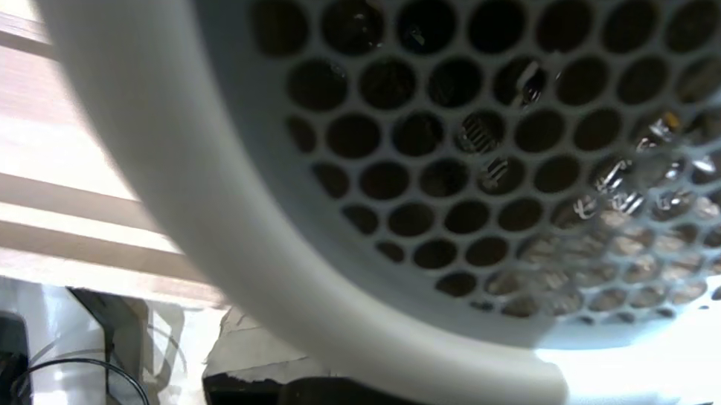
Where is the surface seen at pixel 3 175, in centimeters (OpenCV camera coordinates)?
(-39.6, -3.1, 55.1)

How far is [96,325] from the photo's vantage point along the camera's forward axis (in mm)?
666

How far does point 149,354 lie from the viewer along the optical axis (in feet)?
2.926

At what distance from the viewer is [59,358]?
647 millimetres

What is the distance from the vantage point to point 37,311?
24.48 inches

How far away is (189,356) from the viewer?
0.917 metres

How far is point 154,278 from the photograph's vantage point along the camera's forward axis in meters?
0.448

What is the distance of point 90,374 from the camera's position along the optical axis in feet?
2.233

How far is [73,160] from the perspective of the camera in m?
0.559

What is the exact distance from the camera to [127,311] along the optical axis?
82.4cm
